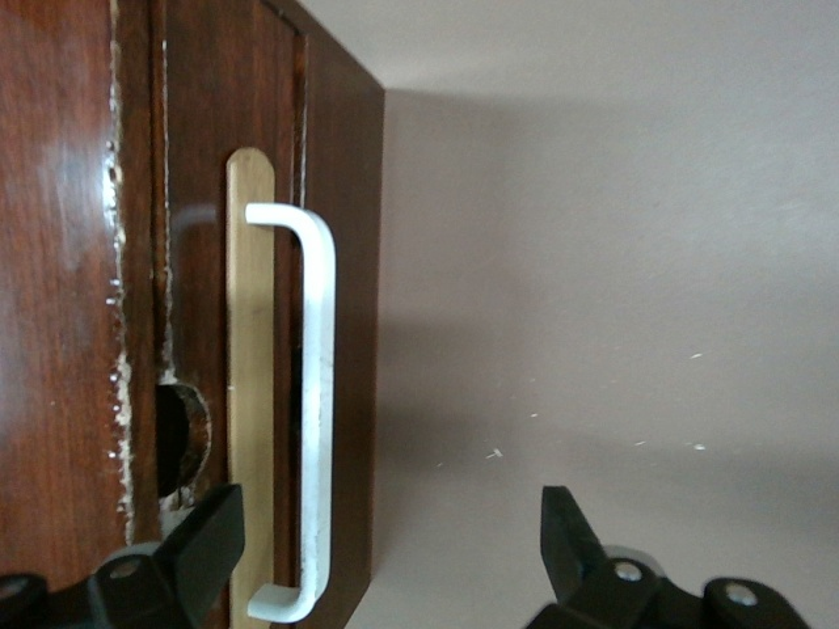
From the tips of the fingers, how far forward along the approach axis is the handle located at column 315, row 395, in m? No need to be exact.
0.03m
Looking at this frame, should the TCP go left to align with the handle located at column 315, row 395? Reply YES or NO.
YES
